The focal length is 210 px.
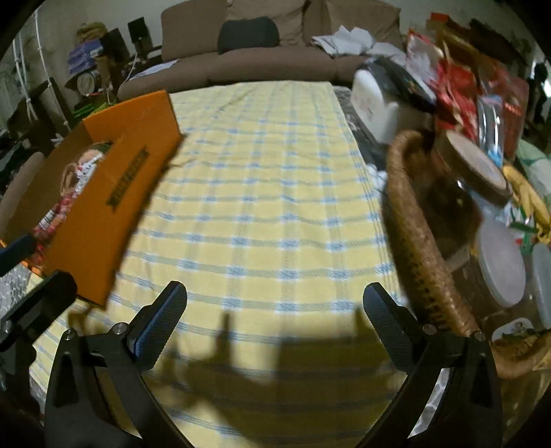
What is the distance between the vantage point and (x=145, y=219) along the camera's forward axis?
8.91 inches

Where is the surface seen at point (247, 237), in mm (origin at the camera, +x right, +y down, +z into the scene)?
(-25, 14, 206)

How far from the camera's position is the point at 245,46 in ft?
3.093

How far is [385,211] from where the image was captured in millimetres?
209

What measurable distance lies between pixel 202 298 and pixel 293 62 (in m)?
1.034

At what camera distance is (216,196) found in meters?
0.242

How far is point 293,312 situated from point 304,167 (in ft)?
0.580

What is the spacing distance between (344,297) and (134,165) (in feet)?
0.889

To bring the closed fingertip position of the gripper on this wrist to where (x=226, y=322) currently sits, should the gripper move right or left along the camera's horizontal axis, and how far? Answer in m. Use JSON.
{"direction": "left", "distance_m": 0.041}

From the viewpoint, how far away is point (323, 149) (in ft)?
0.932

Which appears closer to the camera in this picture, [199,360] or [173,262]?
[199,360]

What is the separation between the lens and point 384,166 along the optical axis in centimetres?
25.9

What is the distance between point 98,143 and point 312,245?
1.393ft

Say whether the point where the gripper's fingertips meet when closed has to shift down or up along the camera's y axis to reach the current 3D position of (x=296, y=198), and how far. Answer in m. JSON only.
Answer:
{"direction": "up", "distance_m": 0.063}

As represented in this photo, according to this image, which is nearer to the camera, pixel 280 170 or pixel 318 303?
pixel 318 303

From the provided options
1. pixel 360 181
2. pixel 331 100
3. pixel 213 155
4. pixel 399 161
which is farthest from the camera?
pixel 331 100

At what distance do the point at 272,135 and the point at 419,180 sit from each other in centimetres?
22.2

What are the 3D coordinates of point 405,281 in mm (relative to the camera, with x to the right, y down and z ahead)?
(120, 53, 161)

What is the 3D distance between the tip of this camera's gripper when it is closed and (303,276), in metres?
0.058

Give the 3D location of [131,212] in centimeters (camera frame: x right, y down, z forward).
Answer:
(-17.5, -1.3, 22.0)

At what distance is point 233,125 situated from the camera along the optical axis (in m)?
0.336

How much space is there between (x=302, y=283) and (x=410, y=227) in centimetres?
10.0

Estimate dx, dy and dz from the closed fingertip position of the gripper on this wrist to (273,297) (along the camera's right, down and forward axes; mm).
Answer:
(-1, 26, 43)

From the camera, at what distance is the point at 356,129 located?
31.3 centimetres

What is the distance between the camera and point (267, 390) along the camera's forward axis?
12.5cm

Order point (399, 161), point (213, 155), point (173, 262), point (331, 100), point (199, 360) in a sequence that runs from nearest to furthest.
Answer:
point (199, 360) → point (399, 161) → point (173, 262) → point (213, 155) → point (331, 100)

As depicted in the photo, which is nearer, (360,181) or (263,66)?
(360,181)
